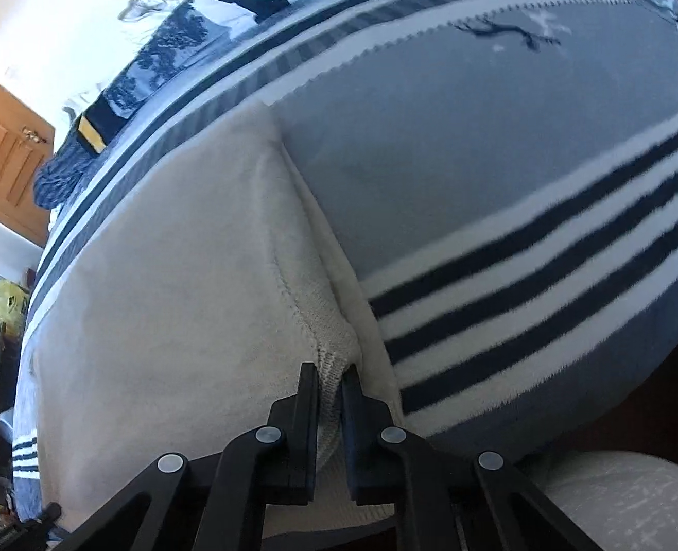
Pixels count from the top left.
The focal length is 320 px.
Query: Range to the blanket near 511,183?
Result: 0.159 metres
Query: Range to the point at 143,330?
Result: 0.194 metres
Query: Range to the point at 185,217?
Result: 0.214 metres
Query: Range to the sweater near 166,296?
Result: 0.199 metres
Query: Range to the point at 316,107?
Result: 0.265 metres
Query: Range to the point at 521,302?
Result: 0.133 metres
